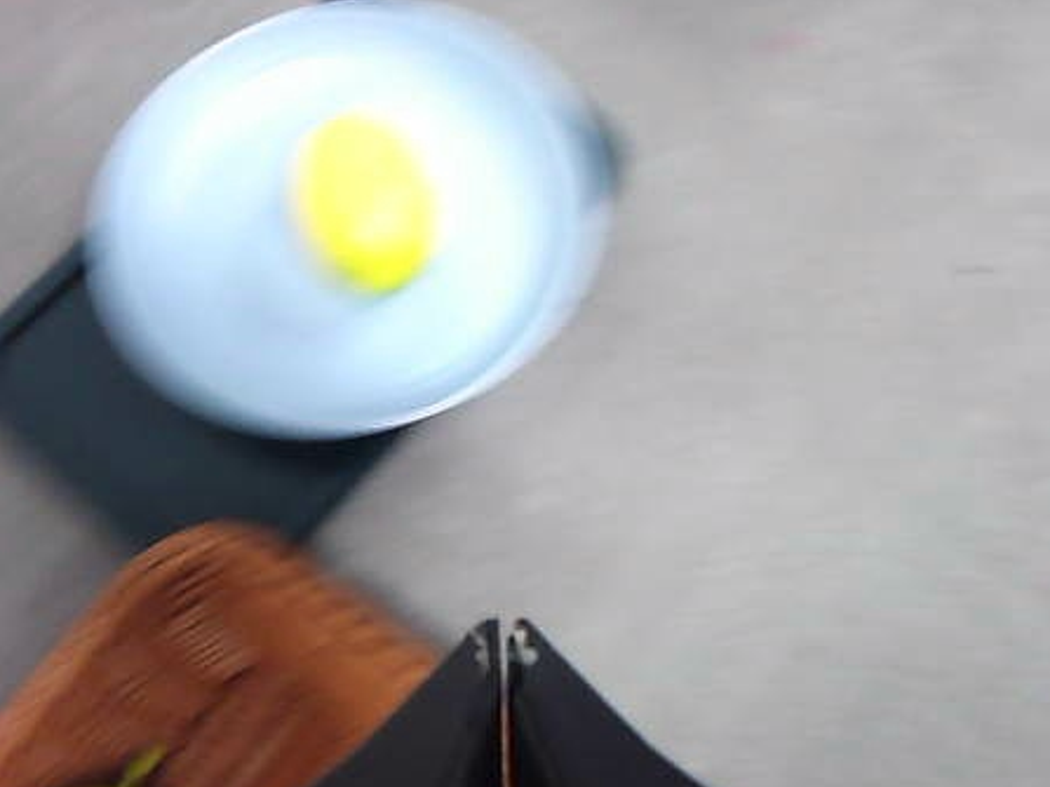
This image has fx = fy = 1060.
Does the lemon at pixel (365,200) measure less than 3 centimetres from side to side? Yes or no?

No.

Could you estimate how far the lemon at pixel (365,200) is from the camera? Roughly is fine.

Around 16 inches.

